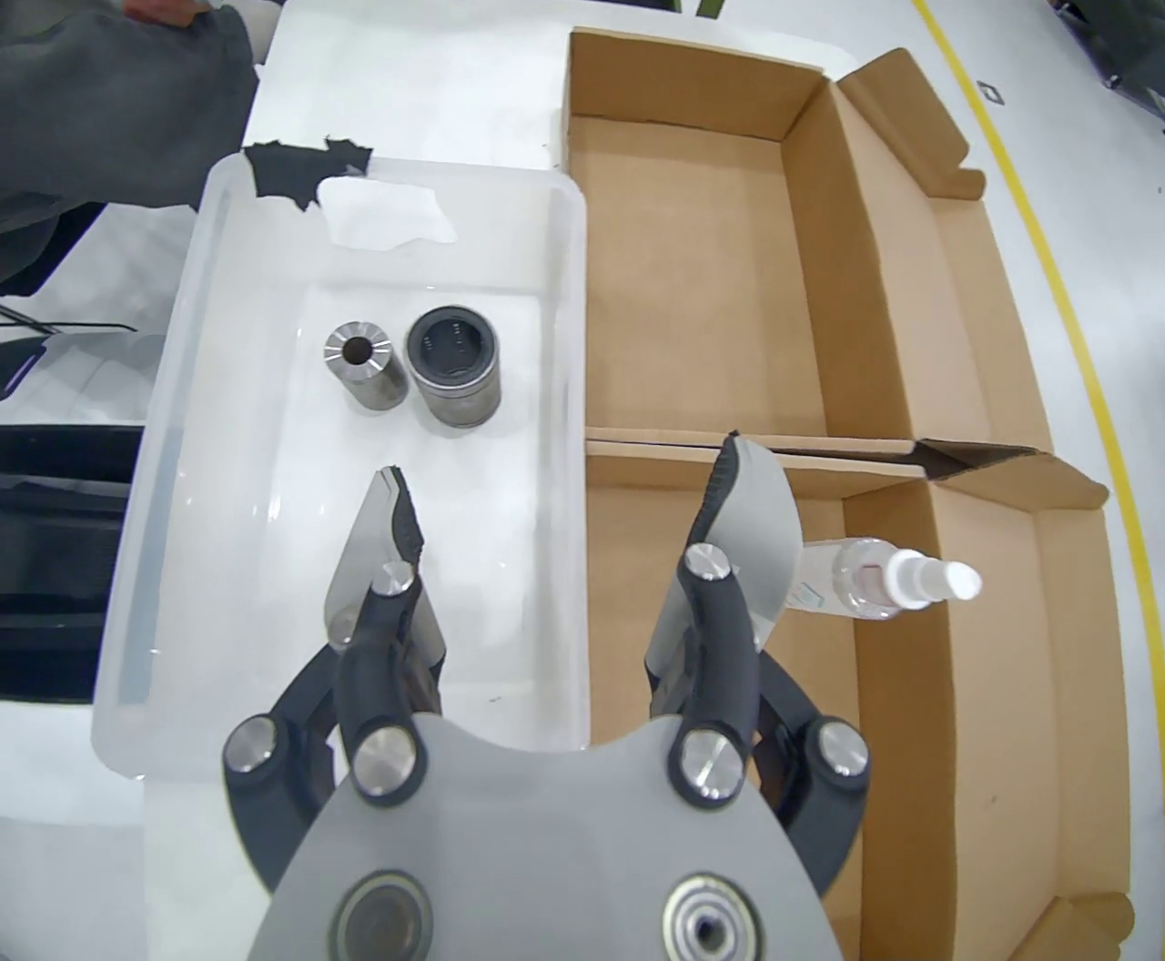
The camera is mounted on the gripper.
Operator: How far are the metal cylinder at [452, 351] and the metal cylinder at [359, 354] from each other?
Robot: 5.7 centimetres
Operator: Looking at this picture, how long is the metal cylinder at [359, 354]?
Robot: 5.6 centimetres
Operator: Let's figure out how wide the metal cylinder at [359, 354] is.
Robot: 3.6 centimetres
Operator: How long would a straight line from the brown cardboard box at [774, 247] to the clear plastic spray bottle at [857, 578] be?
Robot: 29.0 centimetres
